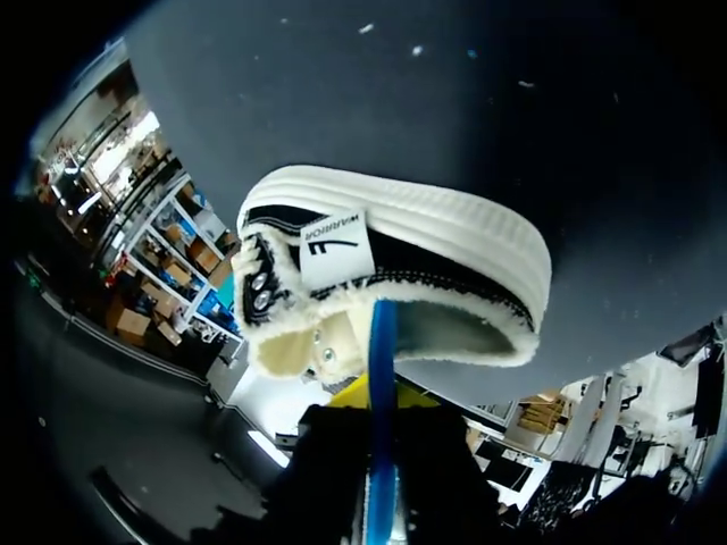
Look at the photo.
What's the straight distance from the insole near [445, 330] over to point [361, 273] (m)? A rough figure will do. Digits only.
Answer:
0.06
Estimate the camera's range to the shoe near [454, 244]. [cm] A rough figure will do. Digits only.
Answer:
9
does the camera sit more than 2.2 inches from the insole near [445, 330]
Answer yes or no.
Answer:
yes
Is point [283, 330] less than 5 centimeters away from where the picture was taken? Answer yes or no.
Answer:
no
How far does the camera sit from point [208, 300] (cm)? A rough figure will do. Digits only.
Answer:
263
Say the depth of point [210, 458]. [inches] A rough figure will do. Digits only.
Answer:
96
